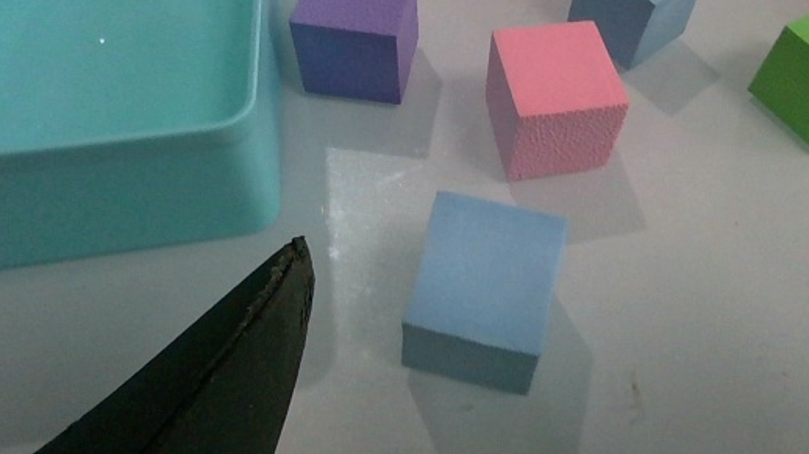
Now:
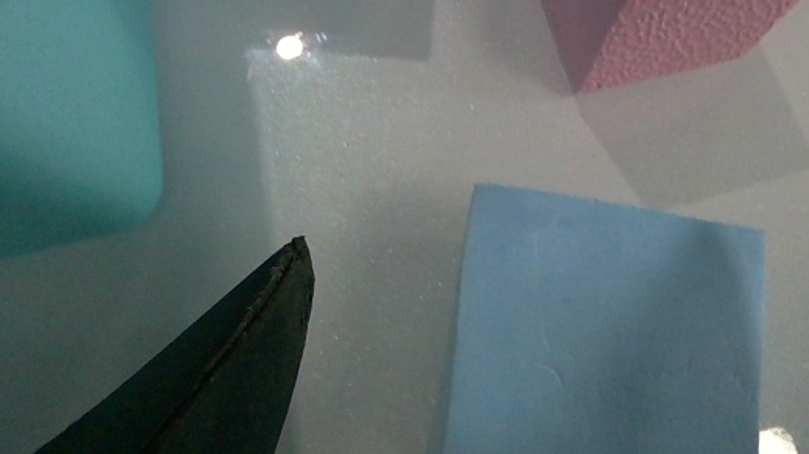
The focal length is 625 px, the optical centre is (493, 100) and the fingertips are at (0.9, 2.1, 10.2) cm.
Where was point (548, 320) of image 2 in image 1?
[463, 245]
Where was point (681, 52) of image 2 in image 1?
[563, 156]
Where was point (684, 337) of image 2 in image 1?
[523, 256]
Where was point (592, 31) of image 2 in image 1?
[510, 140]
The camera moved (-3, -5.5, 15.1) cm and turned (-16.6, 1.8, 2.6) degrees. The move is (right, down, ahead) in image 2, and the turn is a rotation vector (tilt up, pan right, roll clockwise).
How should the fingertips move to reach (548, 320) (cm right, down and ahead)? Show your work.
In image 1: (463, 245)
Lens distortion: small
Corrected for the turn = (463, 245) rotated by (16.6, -1.8, -2.6) degrees = (447, 63)
Disparity in y = 63 - 320 = -257 px
Pixels from centre = 63 - 100 = -37 px
Depth = (focal length · move down - pixels from centre · move ahead) / disparity = (625 · (-5.5) - (-37) · 15.1) / (-257) = (-3437.5 - (-558.7)) / (-257) = -2878.8 / (-257) = 11.2 cm
Right of the camera = (x - centre x) · depth / focal length = (548 - 493) · 11.2 / 625 = 1.0 cm
Down from the camera = (y - centre y) · depth / focal length = (320 - 100) · 11.2 / 625 = 3.9 cm
Offset = (right, down, depth) - fingertips = (1.0, 3.9, 11.2) - (0.9, 2.1, 10.2) = (0.1, 1.8, 1.0) cm
Would closing now pinch that exact spot? no
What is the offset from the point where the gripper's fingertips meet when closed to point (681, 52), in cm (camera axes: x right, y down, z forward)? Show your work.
In image 1: (563, 156)
Lens distortion: small
Corrected for the turn = (563, 156) rotated by (16.6, -1.8, -2.6) degrees = (542, -30)
Disparity in x = 542 - 681 = -139 px
Pixels from centre = 542 - 493 = 49 px
Depth = (focal length · move right - pixels from centre · move ahead) / disparity = (625 · (-3) - 49 · 15.1) / (-139) = (-1875 - 739.9) / (-139) = -2614.9 / (-139) = 18.8 cm
Right of the camera = (x - centre x) · depth / focal length = (681 - 493) · 18.8 / 625 = 5.7 cm
Down from the camera = (y - centre y) · depth / focal length = (52 - 100) · 18.8 / 625 = -1.4 cm
Offset = (right, down, depth) - fingertips = (5.7, -1.4, 18.8) - (0.9, 2.1, 10.2) = (4.8, -3.5, 8.6) cm
Would closing now pinch that exact spot? no
